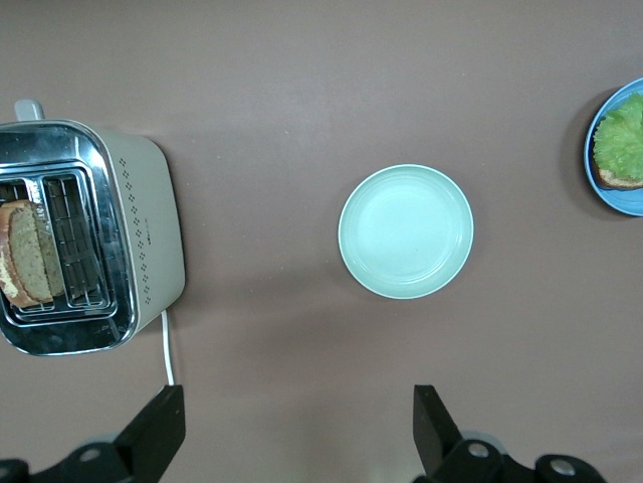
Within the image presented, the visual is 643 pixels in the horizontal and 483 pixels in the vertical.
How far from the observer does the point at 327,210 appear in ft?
1.921

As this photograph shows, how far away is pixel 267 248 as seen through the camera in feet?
1.946

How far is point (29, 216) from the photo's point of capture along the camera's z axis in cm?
38.8

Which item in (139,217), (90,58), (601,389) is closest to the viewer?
(139,217)

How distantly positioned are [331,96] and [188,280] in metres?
0.348

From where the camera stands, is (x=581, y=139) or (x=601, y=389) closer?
(x=581, y=139)

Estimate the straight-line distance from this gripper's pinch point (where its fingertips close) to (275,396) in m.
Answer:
0.511

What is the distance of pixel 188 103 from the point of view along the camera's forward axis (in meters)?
0.554

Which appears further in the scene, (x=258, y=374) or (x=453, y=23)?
(x=258, y=374)

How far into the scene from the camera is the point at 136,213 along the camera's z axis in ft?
1.437

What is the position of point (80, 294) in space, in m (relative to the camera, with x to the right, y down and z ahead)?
(-0.270, 0.054, 0.427)

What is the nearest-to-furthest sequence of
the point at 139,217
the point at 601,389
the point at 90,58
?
the point at 139,217
the point at 90,58
the point at 601,389

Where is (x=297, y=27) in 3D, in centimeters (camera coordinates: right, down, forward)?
(-3.8, -30.4, 54.0)

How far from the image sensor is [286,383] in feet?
2.073

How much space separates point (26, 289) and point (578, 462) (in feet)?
1.475

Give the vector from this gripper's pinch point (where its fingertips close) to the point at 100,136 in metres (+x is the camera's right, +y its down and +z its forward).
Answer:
(-0.223, -0.176, 0.238)

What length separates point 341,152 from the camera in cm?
57.1

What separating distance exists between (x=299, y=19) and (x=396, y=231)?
1.083 feet

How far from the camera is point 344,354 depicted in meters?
0.625

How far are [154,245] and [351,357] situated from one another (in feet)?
1.129

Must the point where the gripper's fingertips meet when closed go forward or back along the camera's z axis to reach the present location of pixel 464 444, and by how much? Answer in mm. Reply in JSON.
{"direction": "back", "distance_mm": 57}

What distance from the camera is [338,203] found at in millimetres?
584

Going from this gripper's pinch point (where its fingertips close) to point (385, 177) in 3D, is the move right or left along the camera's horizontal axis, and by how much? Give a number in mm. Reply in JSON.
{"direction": "right", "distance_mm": 98}

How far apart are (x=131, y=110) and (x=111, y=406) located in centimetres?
46.8

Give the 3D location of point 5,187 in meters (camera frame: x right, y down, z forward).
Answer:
(-0.335, -0.061, 0.404)

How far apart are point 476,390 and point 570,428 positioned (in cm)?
18.1

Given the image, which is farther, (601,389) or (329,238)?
(601,389)
